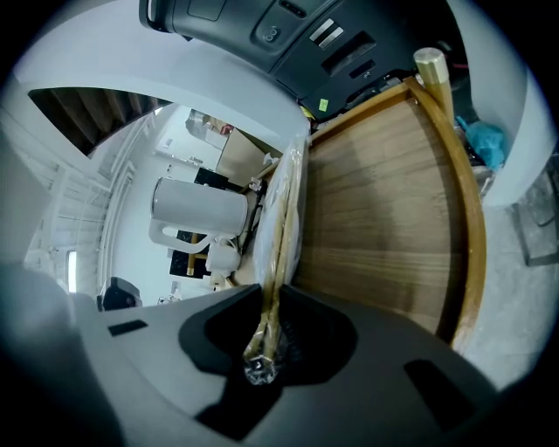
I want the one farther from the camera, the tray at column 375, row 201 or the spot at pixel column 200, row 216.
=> spot at pixel column 200, row 216
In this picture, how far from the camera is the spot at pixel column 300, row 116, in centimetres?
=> 61
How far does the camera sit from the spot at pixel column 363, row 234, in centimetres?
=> 10
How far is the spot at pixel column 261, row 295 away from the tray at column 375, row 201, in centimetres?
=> 13
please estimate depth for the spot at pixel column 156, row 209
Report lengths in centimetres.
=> 26
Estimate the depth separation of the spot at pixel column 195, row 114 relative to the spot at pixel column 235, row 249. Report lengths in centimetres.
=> 81
